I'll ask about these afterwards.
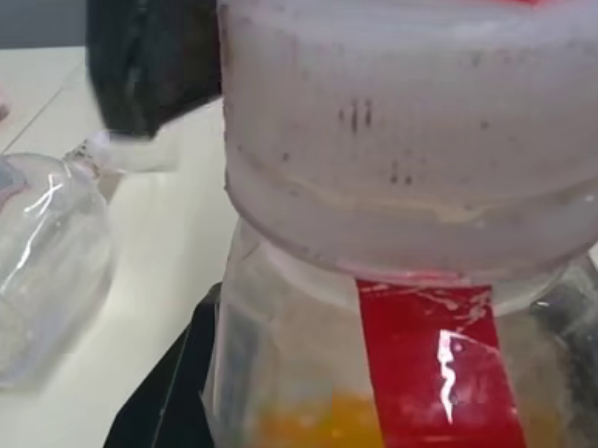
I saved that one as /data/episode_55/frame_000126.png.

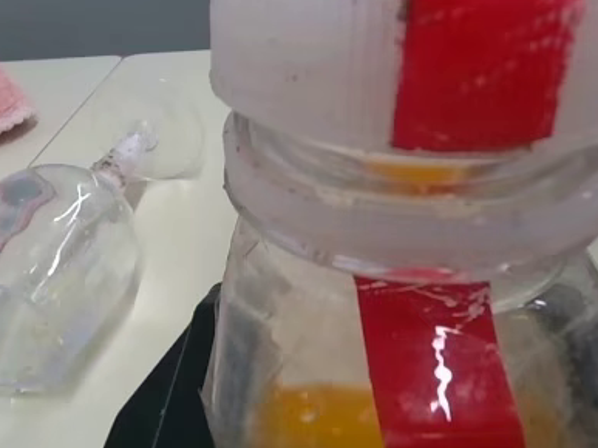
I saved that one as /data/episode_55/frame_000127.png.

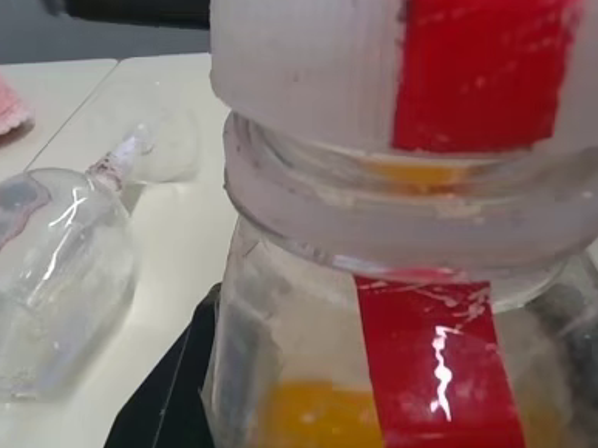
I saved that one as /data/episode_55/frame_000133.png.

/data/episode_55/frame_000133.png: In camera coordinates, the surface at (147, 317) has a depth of 11.3 inches.
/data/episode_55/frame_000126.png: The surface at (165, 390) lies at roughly 2.7 inches from the camera.
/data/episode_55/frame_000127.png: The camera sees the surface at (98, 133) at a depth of 18.4 inches.
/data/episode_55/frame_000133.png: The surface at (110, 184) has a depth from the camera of 12.4 inches.
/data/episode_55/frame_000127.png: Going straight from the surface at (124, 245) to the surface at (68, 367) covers 2.6 inches.
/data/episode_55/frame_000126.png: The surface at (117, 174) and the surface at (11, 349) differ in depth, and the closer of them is the surface at (11, 349).
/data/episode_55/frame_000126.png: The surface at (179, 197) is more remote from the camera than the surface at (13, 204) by 4.0 inches.
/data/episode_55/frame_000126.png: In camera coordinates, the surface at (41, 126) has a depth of 18.0 inches.
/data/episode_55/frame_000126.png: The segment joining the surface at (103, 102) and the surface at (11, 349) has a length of 9.4 inches.
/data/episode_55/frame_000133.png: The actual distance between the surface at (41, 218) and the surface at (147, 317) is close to 2.5 inches.
